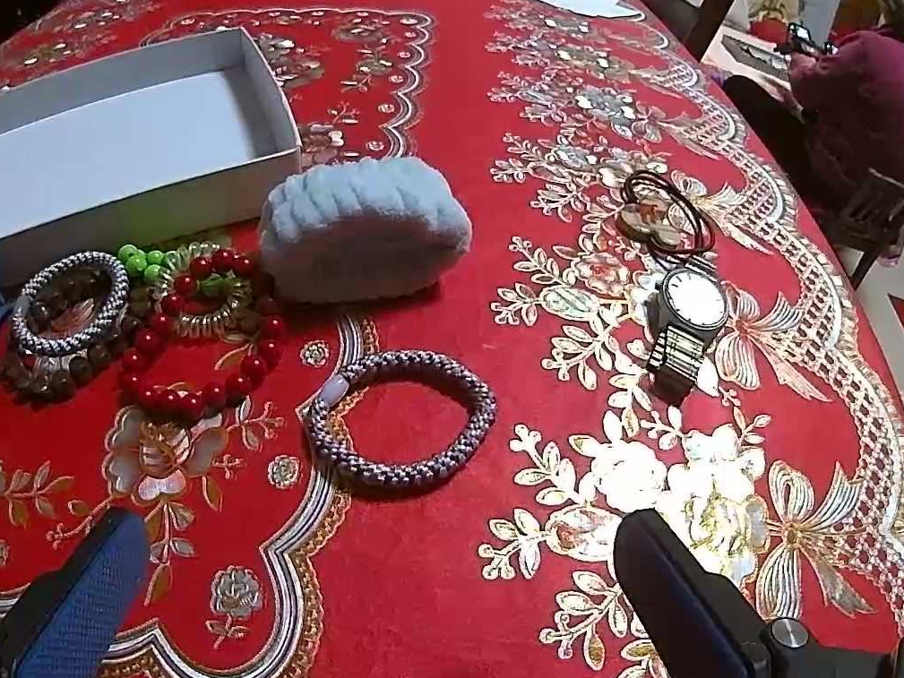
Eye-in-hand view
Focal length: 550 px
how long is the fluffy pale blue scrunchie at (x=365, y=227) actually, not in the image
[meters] 0.081 m, roughly.
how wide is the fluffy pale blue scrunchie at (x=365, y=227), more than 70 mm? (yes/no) no
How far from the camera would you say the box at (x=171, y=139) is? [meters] Estimated at 0.313 m.
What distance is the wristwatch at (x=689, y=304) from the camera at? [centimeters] I'd estimate 21.5 cm.
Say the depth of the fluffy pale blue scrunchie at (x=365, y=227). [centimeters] 19.8 cm, roughly.
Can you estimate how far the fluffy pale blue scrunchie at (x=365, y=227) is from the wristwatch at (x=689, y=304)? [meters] Roughly 0.145 m in a straight line.
